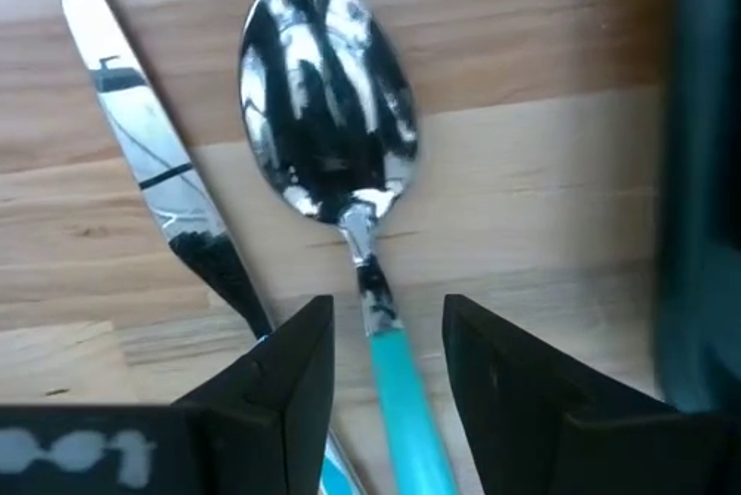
### Compared with the jaws, is the spoon at (325, 95) on the left or the right?
left

### From the camera, how far is the spoon at (325, 95)?
109 millimeters

### In camera terms, does the TCP go up or down to point at the spoon at (325, 95)?
up

